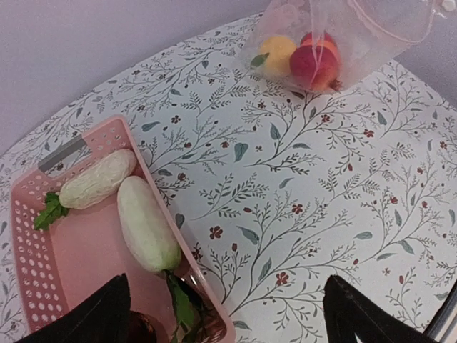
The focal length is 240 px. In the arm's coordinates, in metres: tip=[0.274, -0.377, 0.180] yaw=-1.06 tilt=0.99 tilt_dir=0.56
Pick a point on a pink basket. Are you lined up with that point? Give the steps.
Pink basket: at (93, 131)
Going straight down, the gripper lands at: (239, 297)
Gap right in the picture: about -0.182 m
Gap up in the picture: about 0.183 m
Picture right, in the arm's axes = (cos(yaw), sin(yaw)) = (cos(-1.06), sin(-1.06)) = (0.489, -0.872)
Picture up, in the arm's axes = (-sin(yaw), cos(yaw)) = (0.872, 0.489)
Move = gap right * picture right + gap up * picture up = -0.182 * (0.489, -0.872) + 0.183 * (0.872, 0.489) = (0.071, 0.248) m
Goal = tip + move = (0.274, -0.377) + (0.071, 0.248) = (0.345, -0.129) m
Distance to move = sqrt(0.071^2 + 0.248^2) = 0.258 m
Lined up (within 0.02 m)? 0.258 >= 0.02, so no
